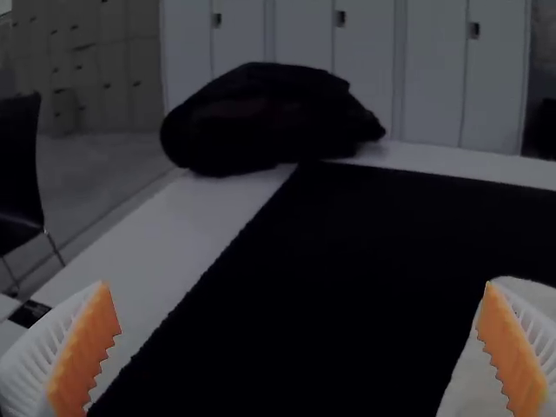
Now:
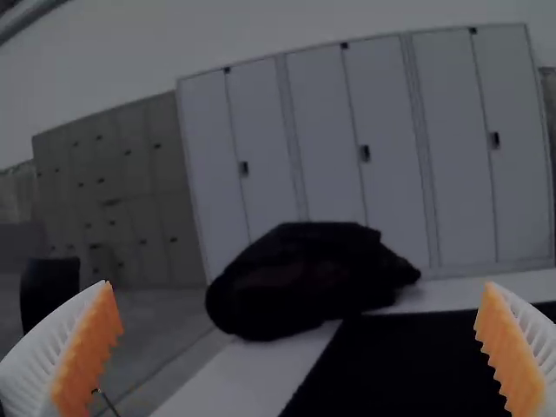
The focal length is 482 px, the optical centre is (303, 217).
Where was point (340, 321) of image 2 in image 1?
[296, 164]
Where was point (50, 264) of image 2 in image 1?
[12, 102]
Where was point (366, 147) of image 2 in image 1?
[342, 13]
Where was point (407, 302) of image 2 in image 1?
[368, 156]
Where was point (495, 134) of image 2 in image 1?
[476, 24]
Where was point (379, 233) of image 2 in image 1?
[348, 83]
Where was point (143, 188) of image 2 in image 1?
[115, 33]
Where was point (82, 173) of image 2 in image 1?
[56, 20]
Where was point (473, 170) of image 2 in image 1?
[447, 53]
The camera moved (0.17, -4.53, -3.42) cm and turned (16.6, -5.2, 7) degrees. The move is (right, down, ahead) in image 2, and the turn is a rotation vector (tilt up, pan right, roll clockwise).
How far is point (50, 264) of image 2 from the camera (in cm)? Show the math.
Same point in image 1: (12, 102)
Lens distortion: too large to triangulate
Depth by eye ≈ 145.9 cm
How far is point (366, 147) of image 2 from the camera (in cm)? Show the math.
Same point in image 1: (342, 13)
Lens distortion: too large to triangulate
Depth by eye ≈ 353.1 cm
